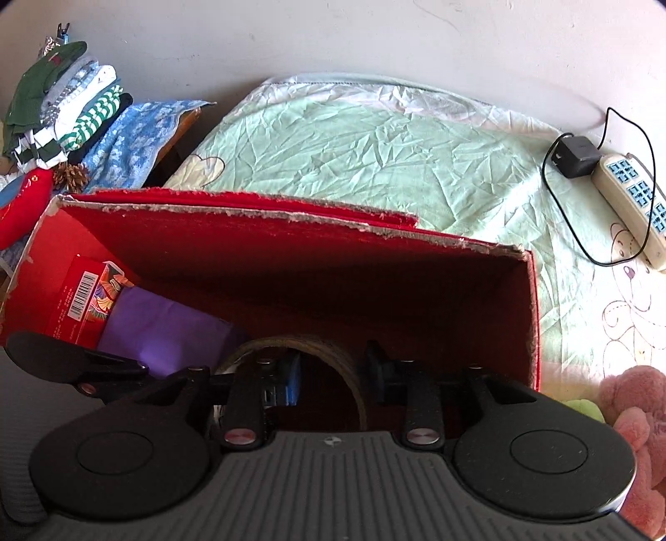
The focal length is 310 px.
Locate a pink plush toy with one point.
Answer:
(636, 425)

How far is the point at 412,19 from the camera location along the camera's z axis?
0.949ft

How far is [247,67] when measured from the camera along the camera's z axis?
0.430m

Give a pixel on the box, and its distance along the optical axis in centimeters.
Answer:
[535, 316], 9.4 centimeters

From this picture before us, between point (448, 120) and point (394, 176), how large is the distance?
13.3 cm

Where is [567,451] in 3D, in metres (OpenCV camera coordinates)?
(0.047, 0.037, 0.042)

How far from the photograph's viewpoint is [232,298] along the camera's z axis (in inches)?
9.38

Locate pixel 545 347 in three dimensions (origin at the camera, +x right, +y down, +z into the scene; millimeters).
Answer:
(172, 63, 207)

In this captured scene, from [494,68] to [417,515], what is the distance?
0.449 metres

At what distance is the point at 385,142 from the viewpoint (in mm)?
328

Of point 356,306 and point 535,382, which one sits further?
point 356,306

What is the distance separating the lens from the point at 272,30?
0.358 meters

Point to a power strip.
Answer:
(633, 203)

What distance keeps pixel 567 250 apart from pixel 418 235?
0.785ft

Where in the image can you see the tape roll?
(291, 343)

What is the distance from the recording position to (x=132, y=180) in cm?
35.5

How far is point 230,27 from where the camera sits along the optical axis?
363mm

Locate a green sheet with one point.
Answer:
(374,154)

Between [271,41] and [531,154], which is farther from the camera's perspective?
[271,41]

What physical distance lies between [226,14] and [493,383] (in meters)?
0.553

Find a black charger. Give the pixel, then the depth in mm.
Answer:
[576, 157], 268 mm

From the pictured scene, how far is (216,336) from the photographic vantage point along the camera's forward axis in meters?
0.165
